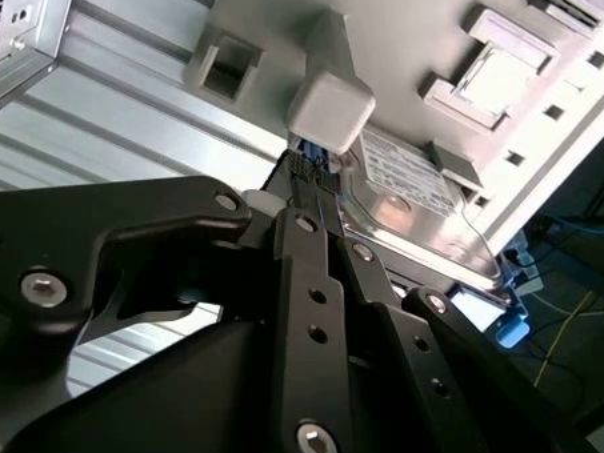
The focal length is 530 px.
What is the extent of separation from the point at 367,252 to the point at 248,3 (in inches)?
9.51

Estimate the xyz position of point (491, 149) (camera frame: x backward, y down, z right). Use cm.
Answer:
(-37.3, -5.3, 13.1)

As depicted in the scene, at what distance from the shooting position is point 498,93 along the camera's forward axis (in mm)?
338

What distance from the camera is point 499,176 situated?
1.285 feet

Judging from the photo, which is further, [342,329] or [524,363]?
[524,363]

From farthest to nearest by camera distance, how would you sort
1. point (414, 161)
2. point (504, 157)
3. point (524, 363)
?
1. point (524, 363)
2. point (504, 157)
3. point (414, 161)

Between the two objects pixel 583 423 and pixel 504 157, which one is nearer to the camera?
pixel 504 157

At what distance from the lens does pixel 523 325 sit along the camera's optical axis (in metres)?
0.250

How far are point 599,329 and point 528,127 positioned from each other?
1.386 meters

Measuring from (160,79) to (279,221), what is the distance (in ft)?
0.866

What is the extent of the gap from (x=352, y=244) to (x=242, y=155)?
0.855 feet

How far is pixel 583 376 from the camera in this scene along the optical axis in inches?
64.24

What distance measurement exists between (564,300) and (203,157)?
136.1 centimetres

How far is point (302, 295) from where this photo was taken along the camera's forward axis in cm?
9.2

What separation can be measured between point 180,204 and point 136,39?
274 millimetres

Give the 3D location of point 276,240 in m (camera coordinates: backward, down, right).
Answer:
(-0.115, 0.003, -0.006)

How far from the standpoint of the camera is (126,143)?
0.376 m

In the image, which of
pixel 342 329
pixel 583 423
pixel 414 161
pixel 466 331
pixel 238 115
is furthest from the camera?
pixel 583 423

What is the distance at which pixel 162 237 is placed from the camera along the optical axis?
9.8cm

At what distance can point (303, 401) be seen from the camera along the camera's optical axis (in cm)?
6.9

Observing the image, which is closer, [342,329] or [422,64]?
[342,329]

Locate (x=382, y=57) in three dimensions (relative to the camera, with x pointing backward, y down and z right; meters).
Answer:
(-0.338, -0.107, 0.050)

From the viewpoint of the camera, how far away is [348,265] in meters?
0.122
